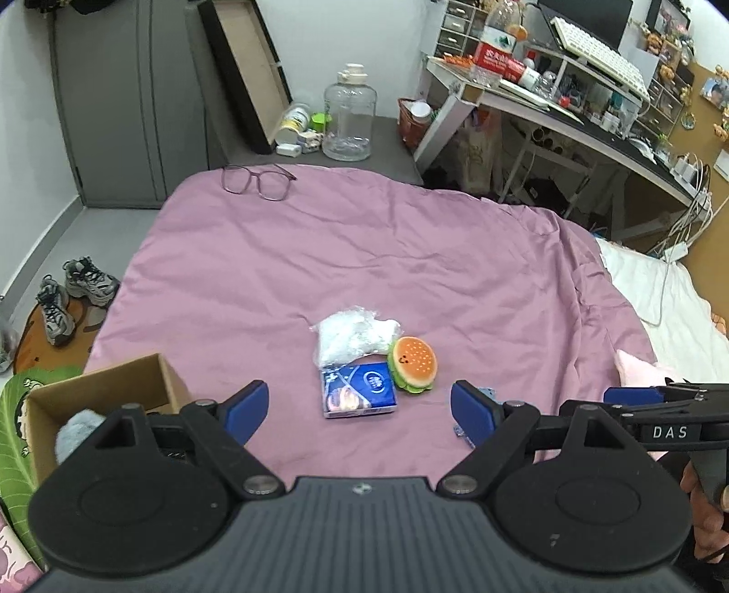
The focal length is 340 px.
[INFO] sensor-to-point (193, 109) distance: 0.929 m
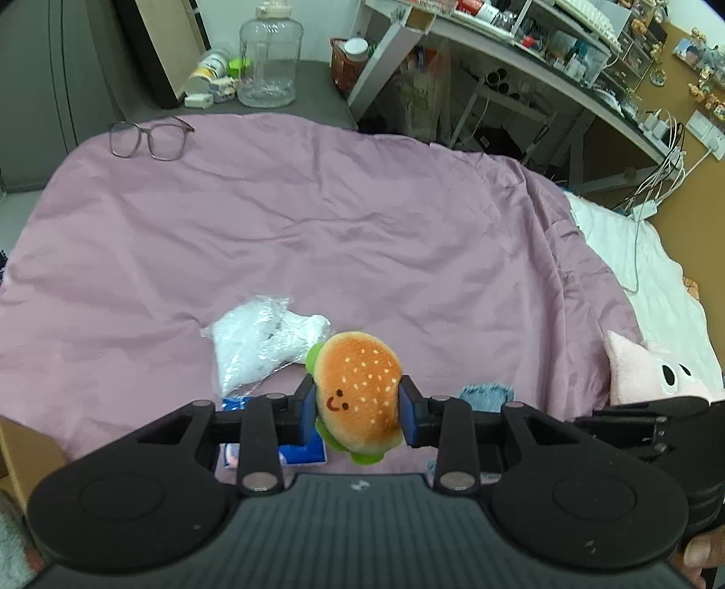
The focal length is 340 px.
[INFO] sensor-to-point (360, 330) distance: 0.300 m
